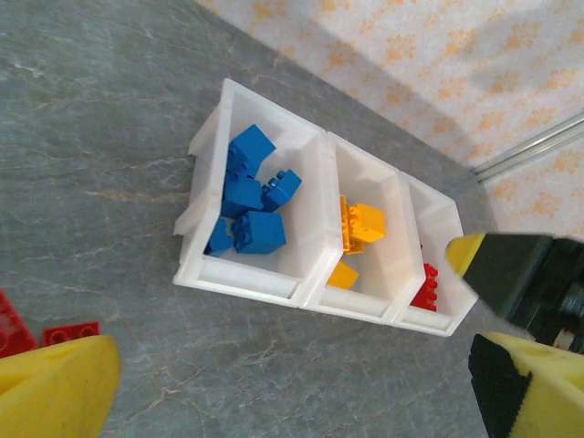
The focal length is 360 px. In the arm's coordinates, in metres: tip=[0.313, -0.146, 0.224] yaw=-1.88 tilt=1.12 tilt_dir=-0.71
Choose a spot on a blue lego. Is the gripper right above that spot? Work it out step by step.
Blue lego: pixel (258, 232)
Going straight down, the gripper lands at: (99, 397)
Offset right in the picture ~ 0.096 m
Offset up in the picture ~ 0.141 m
Picture right, in the arm's axes = (cos(yaw), sin(yaw)) = (cos(-1.88), sin(-1.88)) = (-0.304, -0.953)
Picture up, in the arm's axes = (-sin(yaw), cos(yaw)) = (0.953, -0.304)
Move = offset right * picture right + offset up * picture up = 0.096 * (-0.304, -0.953) + 0.141 * (0.953, -0.304) = (0.105, -0.134) m
Goal = tip + move = (0.313, -0.146) + (0.105, -0.134) = (0.418, -0.280) m
Distance to move = sqrt(0.105**2 + (-0.134)**2) = 0.170 m
Lined up (within 0.02 m)? 0.170 >= 0.02, so no
